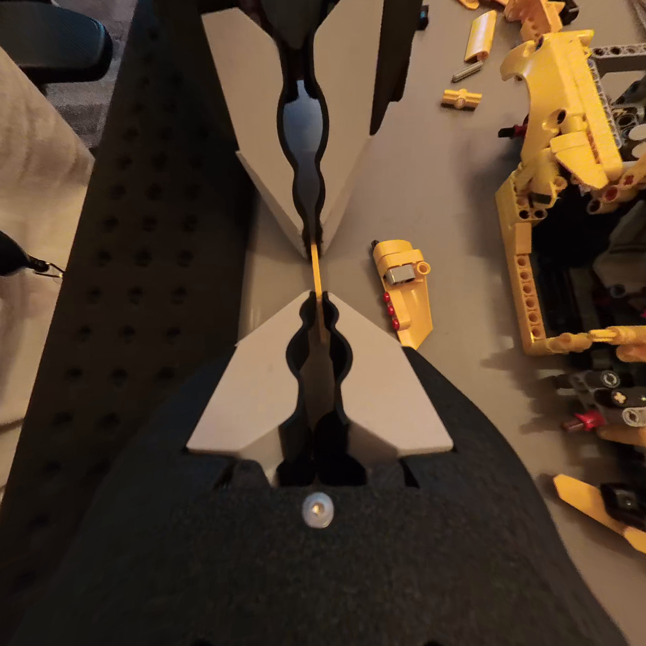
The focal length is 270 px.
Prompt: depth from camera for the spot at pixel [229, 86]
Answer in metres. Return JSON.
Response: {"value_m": 0.106}

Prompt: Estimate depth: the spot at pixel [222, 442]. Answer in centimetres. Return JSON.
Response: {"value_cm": 6.5}

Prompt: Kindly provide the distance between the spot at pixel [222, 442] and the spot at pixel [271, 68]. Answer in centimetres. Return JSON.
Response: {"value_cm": 13.1}

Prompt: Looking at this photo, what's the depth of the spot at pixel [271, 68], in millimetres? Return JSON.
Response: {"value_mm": 103}

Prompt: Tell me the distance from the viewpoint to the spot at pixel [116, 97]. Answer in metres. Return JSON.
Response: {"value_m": 0.179}

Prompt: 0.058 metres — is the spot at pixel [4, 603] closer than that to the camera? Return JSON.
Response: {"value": false}

